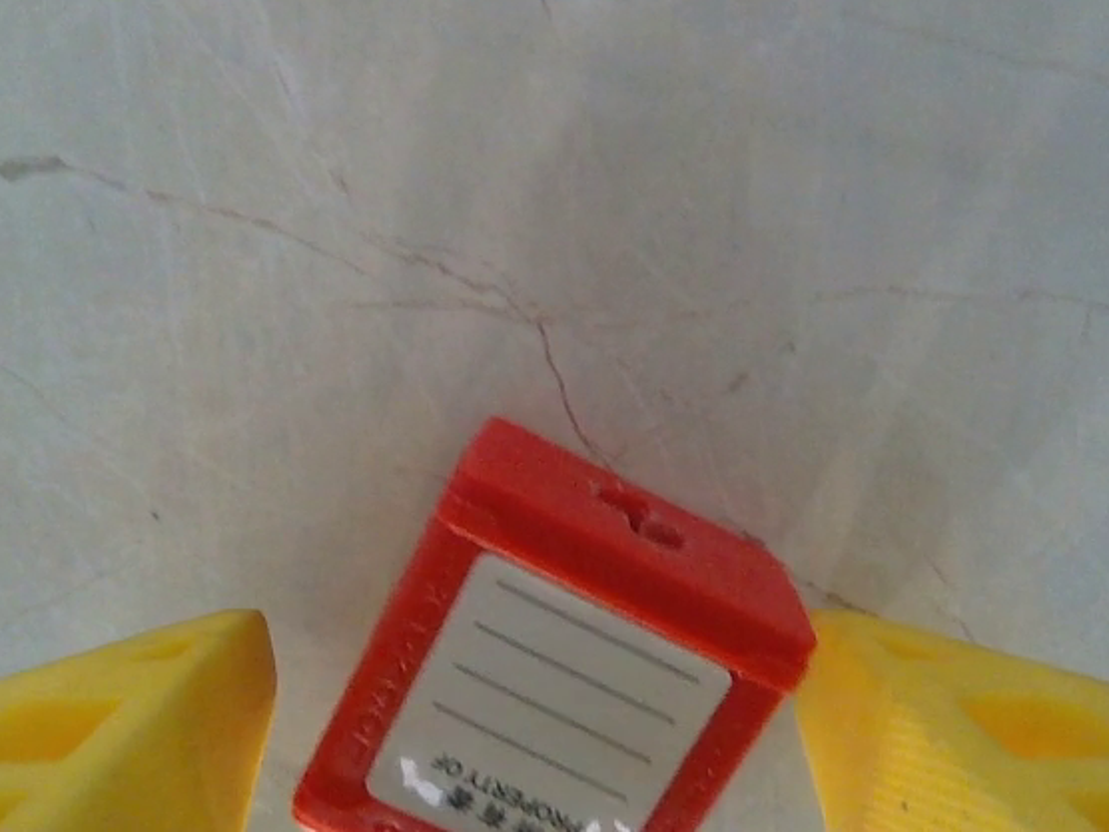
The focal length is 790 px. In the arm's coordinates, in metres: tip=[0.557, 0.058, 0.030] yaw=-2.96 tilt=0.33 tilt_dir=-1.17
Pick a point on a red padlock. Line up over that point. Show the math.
Red padlock: pixel (599, 563)
Spot straight below the gripper: (533, 652)
Gap right in the picture ≈ 0.008 m
Gap up in the picture ≈ 0.019 m
Picture right, in the arm's axes = (cos(yaw), sin(yaw)) = (cos(-2.96), sin(-2.96)) = (-0.984, -0.181)
Picture up, in the arm's axes = (-sin(yaw), cos(yaw)) = (0.181, -0.984)
Move = gap right × picture right + gap up × picture up = 0.008 × (-0.984, -0.181) + 0.019 × (0.181, -0.984) = (-0.004, -0.020) m
New position = tip + move = (0.557, 0.058) + (-0.004, -0.020) = (0.553, 0.038) m
Length of the move = √((-0.004)² + (-0.020)²) = 0.02040 m
Already lined up (within 0.02 m)? 0.02040 ≥ 0.02, so no
